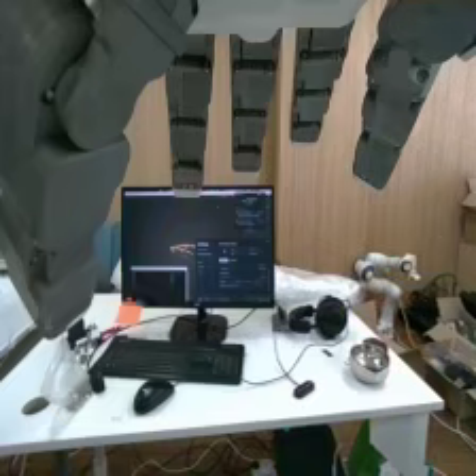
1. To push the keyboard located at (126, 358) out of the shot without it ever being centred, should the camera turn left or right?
right
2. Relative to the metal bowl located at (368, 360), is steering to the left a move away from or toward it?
away from
